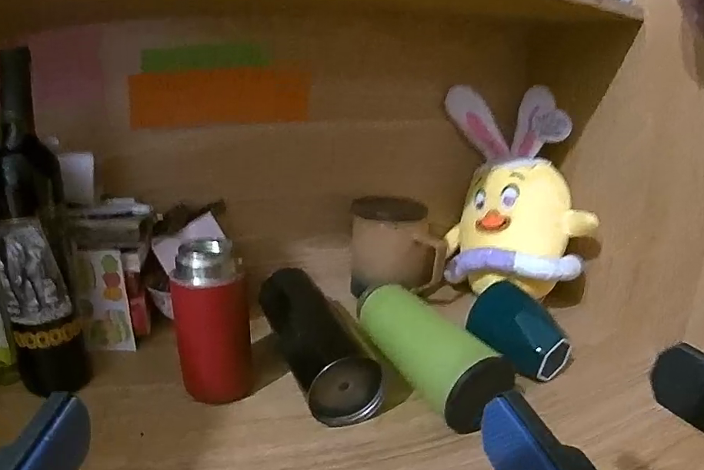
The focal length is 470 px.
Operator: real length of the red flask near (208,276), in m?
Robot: 0.134 m
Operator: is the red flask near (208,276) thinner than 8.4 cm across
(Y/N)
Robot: Y
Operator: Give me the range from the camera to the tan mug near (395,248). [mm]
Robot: 514 mm
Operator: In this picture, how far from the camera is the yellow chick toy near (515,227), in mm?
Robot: 487 mm
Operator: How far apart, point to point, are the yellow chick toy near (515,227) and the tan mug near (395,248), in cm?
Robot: 14.1 cm
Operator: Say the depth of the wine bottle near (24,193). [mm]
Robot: 322 mm
